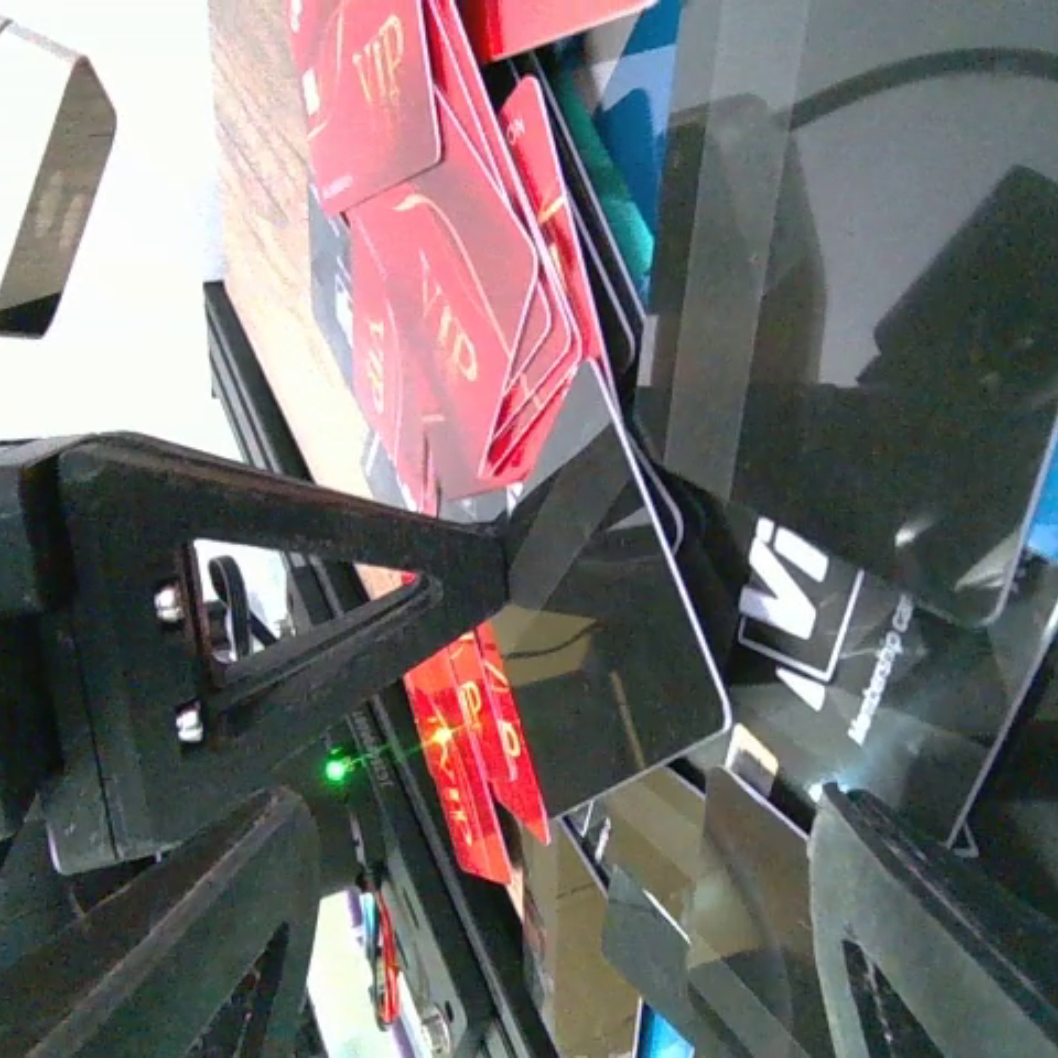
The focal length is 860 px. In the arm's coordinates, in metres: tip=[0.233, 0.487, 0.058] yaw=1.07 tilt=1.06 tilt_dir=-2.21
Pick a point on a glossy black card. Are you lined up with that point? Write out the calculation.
Glossy black card: pixel (900, 175)
Spot straight below the gripper: (784, 759)
Offset right in the picture ≈ 0.011 m
Offset up in the picture ≈ 0.069 m
Picture right, in the arm's axes = (cos(yaw), sin(yaw)) = (cos(1.07), sin(1.07)) = (0.480, 0.877)
Picture up, in the arm's axes = (-sin(yaw), cos(yaw)) = (-0.877, 0.480)
Move = offset right * picture right + offset up * picture up = 0.011 * (0.480, 0.877) + 0.069 * (-0.877, 0.480) = (-0.055, 0.043) m
New position = tip + move = (0.233, 0.487) + (-0.055, 0.043) = (0.178, 0.530) m
Distance to move = sqrt((-0.055)^2 + 0.043^2) = 0.070 m
Lined up (within 0.02 m)? 0.070 >= 0.02, so no
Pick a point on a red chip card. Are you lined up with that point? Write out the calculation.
Red chip card: pixel (358, 49)
Spot straight below the gripper: (784, 759)
Offset right in the picture ≈ -0.113 m
Offset up in the picture ≈ 0.100 m
Picture right, in the arm's axes = (cos(yaw), sin(yaw)) = (cos(1.07), sin(1.07)) = (0.480, 0.877)
Picture up, in the arm's axes = (-sin(yaw), cos(yaw)) = (-0.877, 0.480)
Move = offset right * picture right + offset up * picture up = -0.113 * (0.480, 0.877) + 0.100 * (-0.877, 0.480) = (-0.142, -0.051) m
New position = tip + move = (0.233, 0.487) + (-0.142, -0.051) = (0.091, 0.436) m
Distance to move = sqrt((-0.142)^2 + (-0.051)^2) = 0.151 m
Lined up (within 0.02 m)? 0.151 >= 0.02, so no
